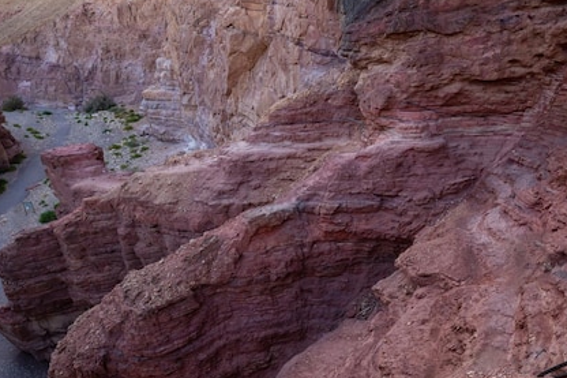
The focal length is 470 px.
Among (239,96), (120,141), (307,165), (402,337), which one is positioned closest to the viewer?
(402,337)

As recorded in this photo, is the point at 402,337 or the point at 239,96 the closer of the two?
the point at 402,337

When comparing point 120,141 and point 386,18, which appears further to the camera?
point 120,141

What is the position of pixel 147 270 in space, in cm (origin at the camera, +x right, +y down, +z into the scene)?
(-233, 142, 840)

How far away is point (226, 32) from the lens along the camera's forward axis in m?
17.3

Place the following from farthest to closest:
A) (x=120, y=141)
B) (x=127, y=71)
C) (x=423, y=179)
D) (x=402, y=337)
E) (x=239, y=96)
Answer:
(x=127, y=71), (x=120, y=141), (x=239, y=96), (x=423, y=179), (x=402, y=337)

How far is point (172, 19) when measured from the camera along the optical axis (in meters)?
24.9

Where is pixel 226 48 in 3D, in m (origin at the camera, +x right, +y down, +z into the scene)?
(-2.05, -5.17, 17.62)

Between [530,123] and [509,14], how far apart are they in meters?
1.68

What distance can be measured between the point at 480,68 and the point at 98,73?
35.2 metres

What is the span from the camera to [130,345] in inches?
307

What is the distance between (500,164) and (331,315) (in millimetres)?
3860

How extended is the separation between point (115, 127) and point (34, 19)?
16.1 m

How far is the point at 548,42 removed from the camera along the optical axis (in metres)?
6.58

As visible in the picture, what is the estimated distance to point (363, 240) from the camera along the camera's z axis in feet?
26.3

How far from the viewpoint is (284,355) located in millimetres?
8454

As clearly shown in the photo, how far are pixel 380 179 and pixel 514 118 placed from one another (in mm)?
2319

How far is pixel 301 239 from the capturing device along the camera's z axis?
26.4ft

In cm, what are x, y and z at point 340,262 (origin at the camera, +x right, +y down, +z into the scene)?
(100, 128, 818)

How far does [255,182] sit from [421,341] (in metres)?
4.75

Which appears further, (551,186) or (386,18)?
(386,18)

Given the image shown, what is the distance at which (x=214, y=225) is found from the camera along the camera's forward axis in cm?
938

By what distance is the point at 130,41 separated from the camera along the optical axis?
116ft
